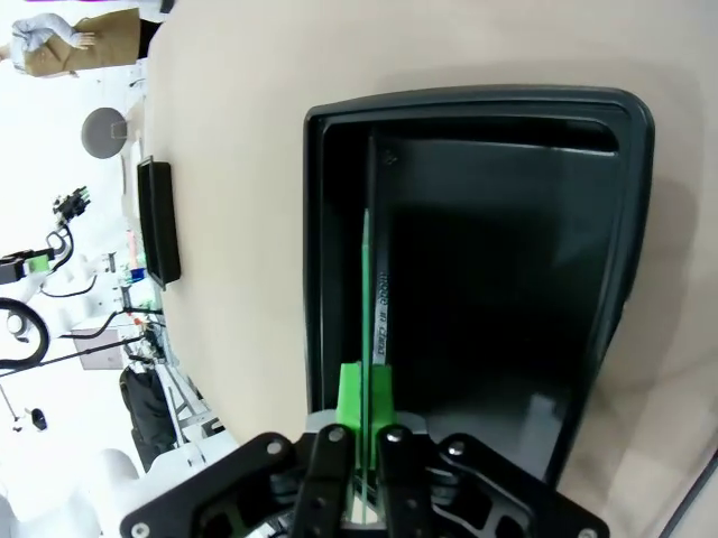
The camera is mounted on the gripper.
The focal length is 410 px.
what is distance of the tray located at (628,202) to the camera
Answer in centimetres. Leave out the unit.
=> 7.7
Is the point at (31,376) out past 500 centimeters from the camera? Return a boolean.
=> false
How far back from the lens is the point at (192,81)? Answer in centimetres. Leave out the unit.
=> 37.8
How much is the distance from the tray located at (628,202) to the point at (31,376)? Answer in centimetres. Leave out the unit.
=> 329.6
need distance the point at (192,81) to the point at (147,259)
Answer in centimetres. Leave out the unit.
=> 33.4
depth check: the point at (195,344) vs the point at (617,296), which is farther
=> point at (195,344)
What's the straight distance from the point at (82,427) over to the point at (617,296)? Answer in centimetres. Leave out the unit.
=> 330.8
